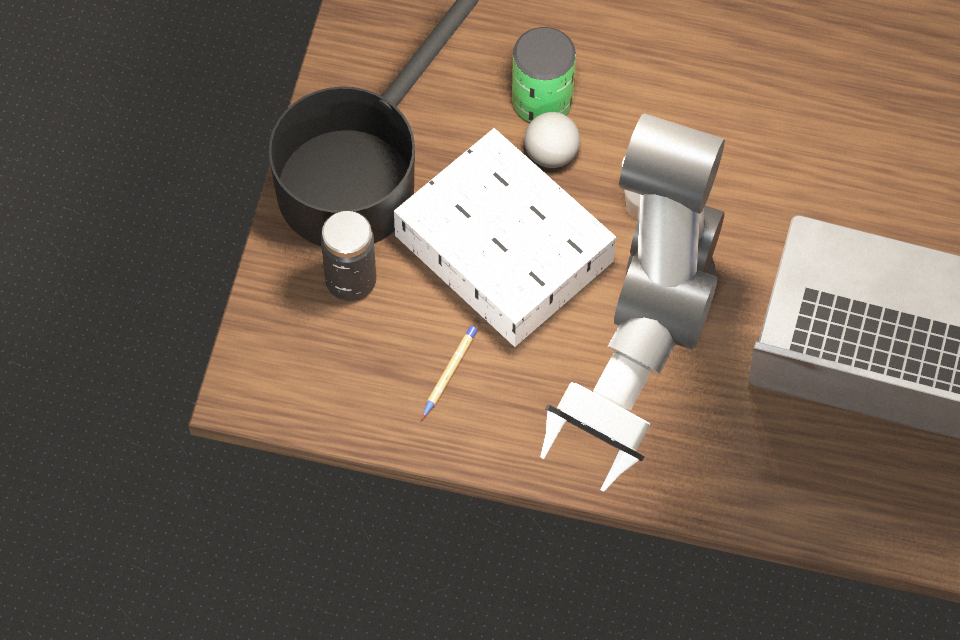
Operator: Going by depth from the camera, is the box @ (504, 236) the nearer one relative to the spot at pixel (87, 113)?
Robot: Yes.
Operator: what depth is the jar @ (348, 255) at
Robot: 2.85 m.
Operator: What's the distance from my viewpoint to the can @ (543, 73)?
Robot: 2.96 m.
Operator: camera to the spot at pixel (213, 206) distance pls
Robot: 4.06 m.
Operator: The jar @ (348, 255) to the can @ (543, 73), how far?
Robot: 0.33 m.
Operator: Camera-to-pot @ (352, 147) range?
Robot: 3.04 m.
